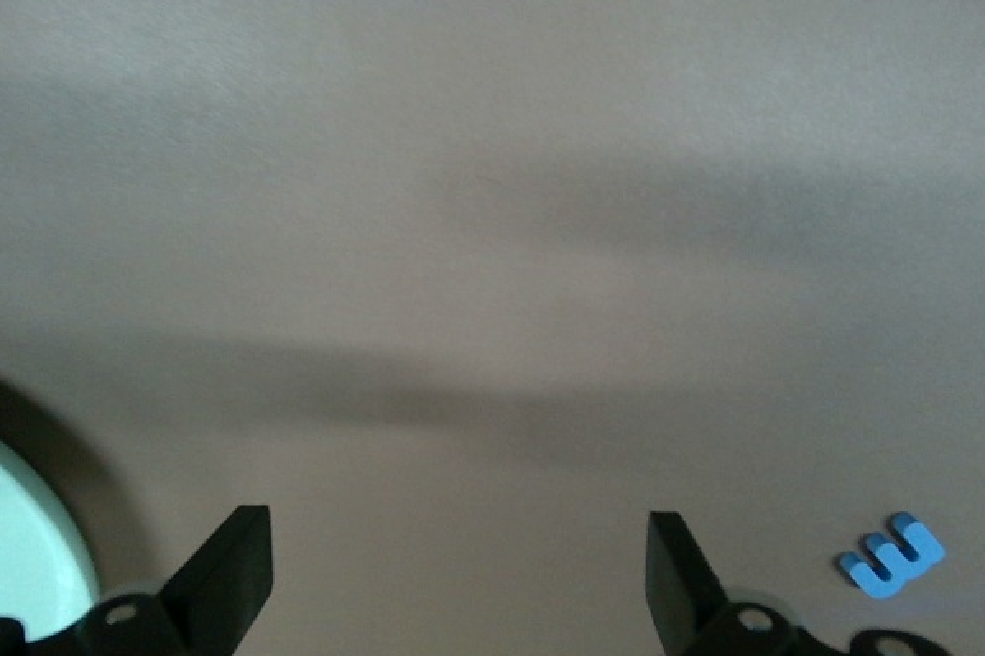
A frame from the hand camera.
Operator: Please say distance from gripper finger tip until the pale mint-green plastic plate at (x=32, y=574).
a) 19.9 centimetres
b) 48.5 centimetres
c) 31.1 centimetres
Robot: a
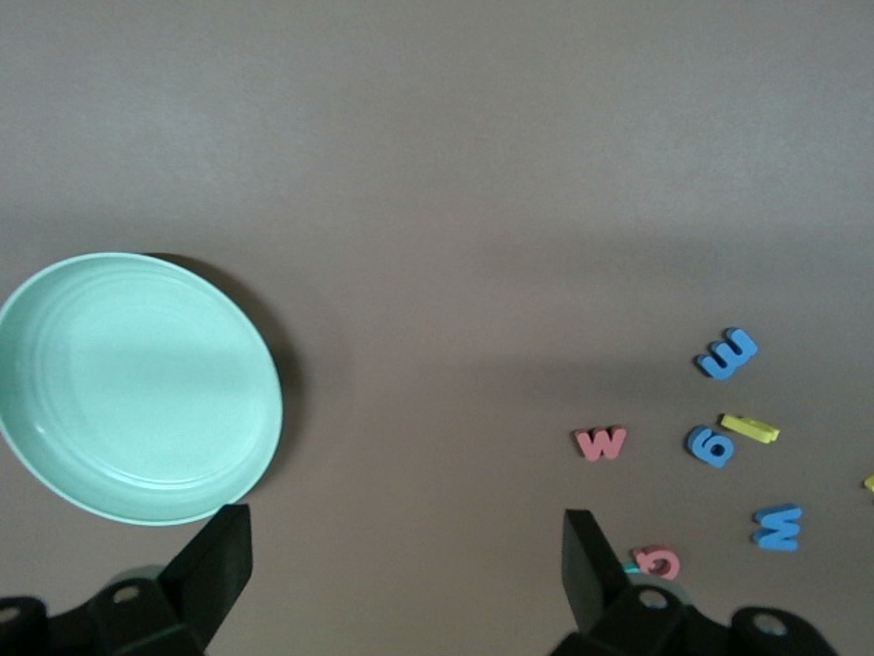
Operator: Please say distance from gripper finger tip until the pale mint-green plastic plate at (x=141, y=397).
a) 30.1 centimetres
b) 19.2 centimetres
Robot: a
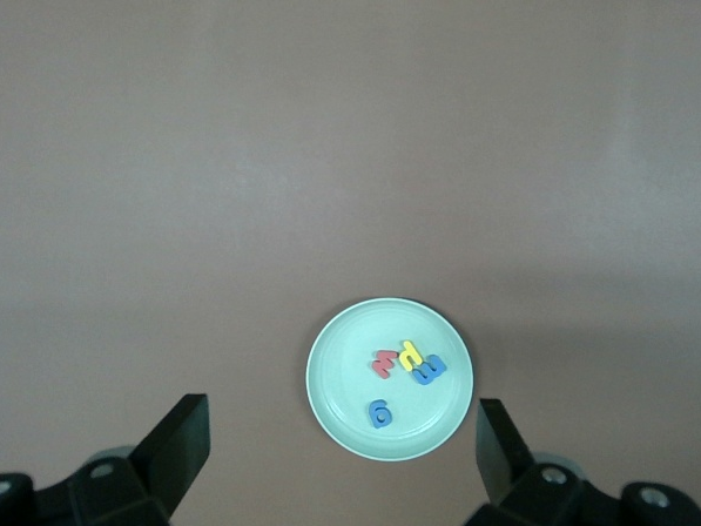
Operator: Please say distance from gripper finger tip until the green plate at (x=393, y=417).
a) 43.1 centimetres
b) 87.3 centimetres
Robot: a
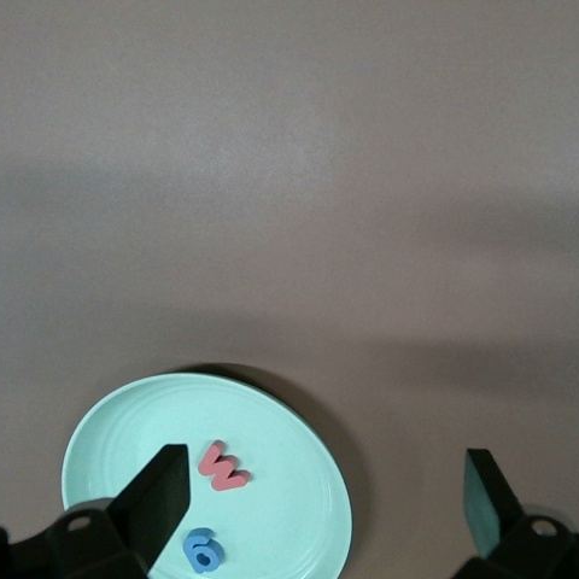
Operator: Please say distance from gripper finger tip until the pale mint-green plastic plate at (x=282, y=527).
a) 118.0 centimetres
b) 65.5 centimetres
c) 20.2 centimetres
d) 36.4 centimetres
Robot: c
